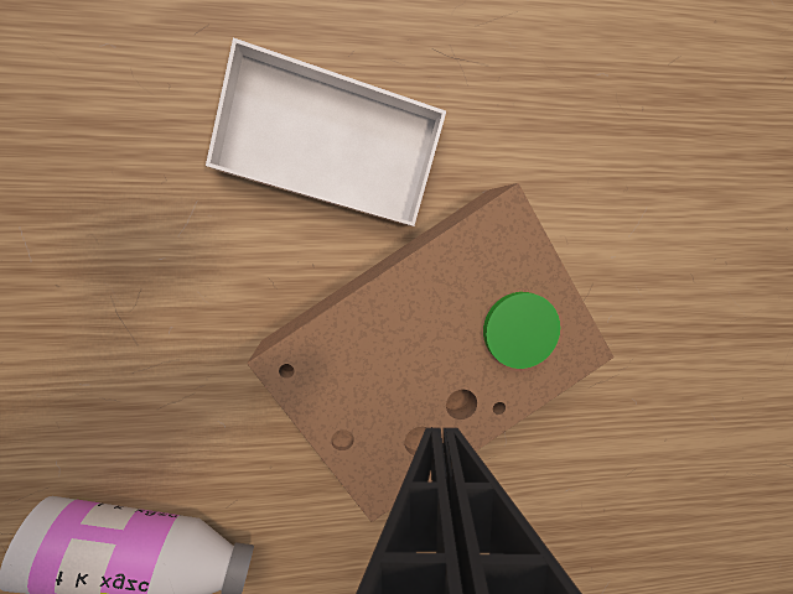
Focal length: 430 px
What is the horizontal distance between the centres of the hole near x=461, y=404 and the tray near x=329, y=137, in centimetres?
18.0

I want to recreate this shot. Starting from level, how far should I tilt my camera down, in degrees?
78

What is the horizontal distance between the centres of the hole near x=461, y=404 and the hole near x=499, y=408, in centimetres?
2.5

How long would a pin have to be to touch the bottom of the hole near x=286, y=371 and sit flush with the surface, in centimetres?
1.1

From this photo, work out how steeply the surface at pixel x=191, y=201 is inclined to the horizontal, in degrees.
0

